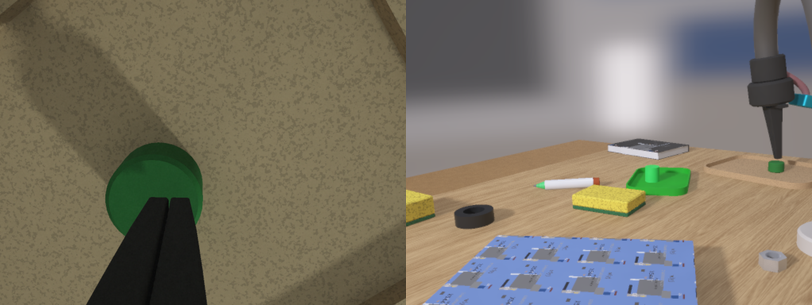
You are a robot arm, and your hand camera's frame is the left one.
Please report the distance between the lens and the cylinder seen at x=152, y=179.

114mm

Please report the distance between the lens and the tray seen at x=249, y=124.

130mm

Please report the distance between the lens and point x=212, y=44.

124mm

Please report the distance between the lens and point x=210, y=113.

129mm

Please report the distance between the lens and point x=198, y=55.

125mm

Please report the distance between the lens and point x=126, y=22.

122mm

